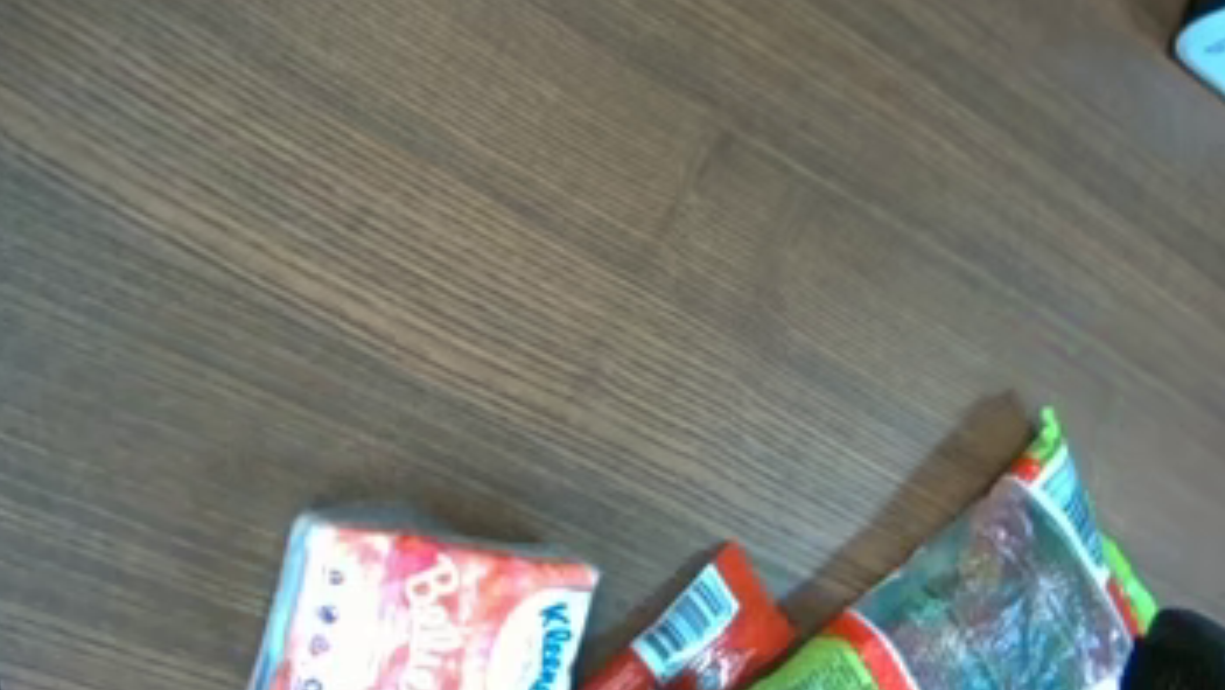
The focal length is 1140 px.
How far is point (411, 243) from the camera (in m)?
0.29
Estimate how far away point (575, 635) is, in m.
0.28
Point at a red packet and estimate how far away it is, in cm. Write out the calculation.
Position in the image: (418, 649)
Edge pixels: (269, 625), (569, 675)
Size in the image = sqrt((569 - 269)^2 + (675 - 625)^2) = 304 px
Real size: about 7.2 cm
Depth = focal length * real size / size in the image = 1140 * 7.2 / 304 = 27.0 cm
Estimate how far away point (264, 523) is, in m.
0.28
